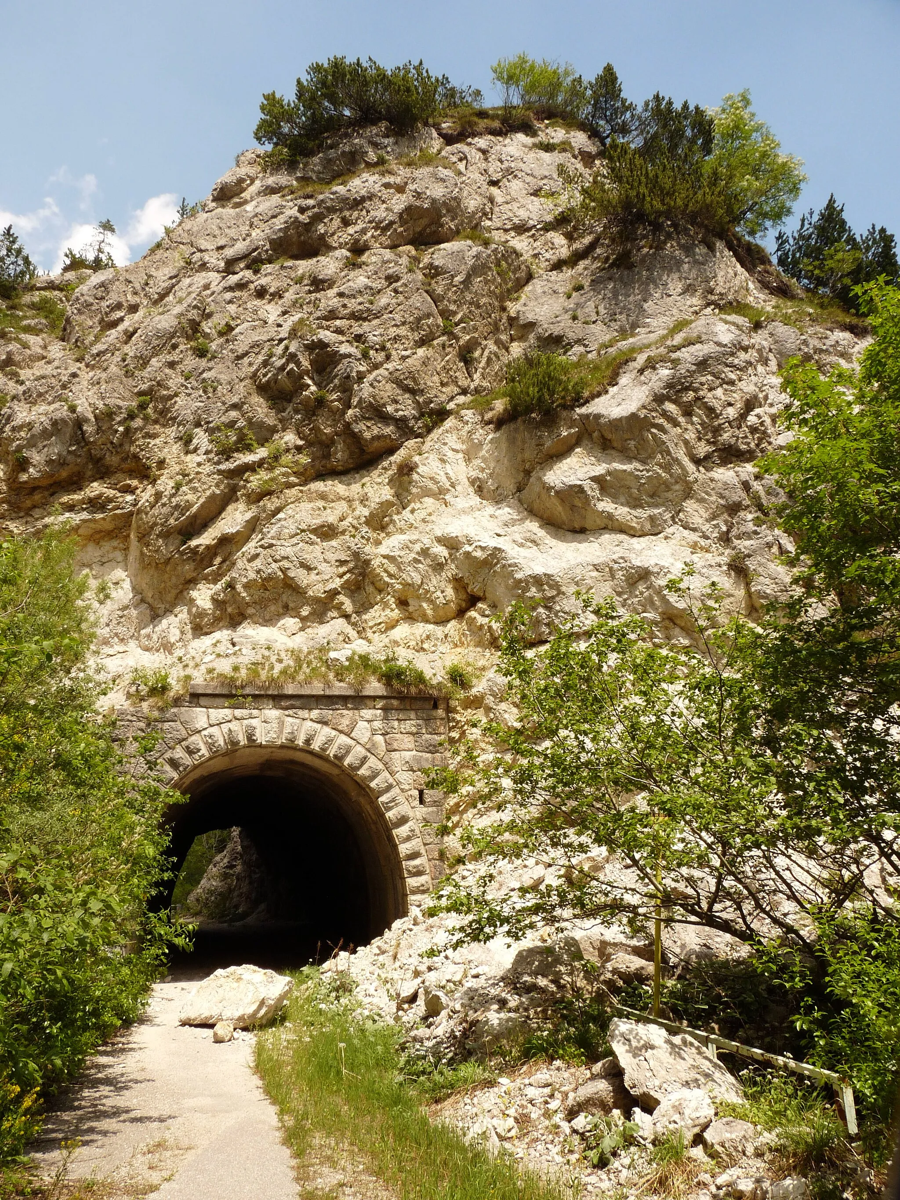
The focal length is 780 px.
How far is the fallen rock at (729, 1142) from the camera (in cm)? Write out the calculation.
Edges: (702, 1136), (756, 1136)
Physical size ≈ 33.9 cm
Size in pixels = 756 - 702 = 54 px
Distance from the camera = focal length * physical size / size in pixels = 780 * 33.9 / 54 = 489.7 cm
